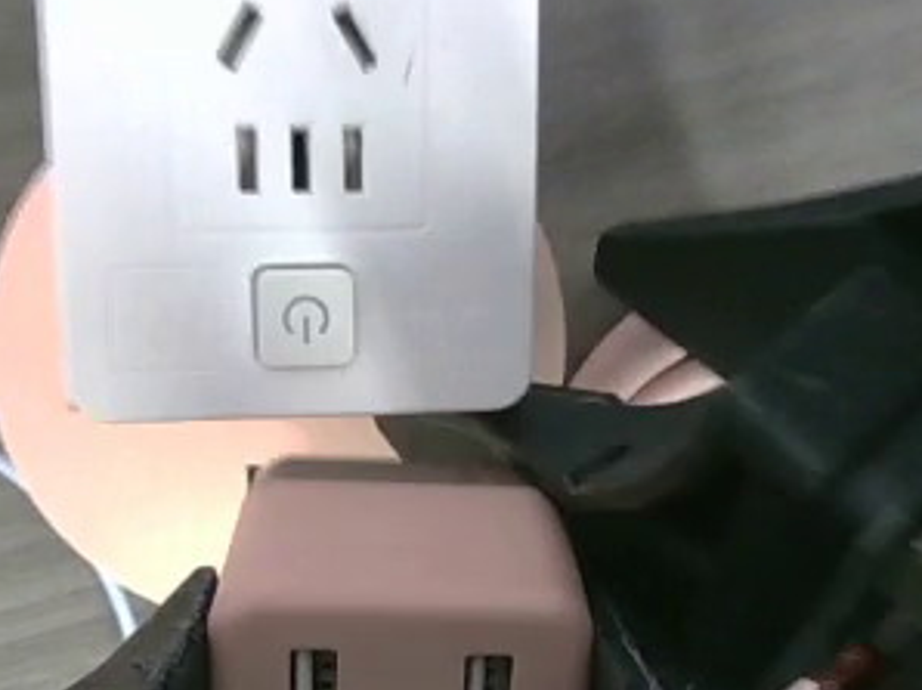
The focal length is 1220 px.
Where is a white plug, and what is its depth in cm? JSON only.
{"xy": [292, 103], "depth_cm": 14.6}
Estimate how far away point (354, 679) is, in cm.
12.3
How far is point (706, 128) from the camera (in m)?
0.245
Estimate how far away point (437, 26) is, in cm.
14.7
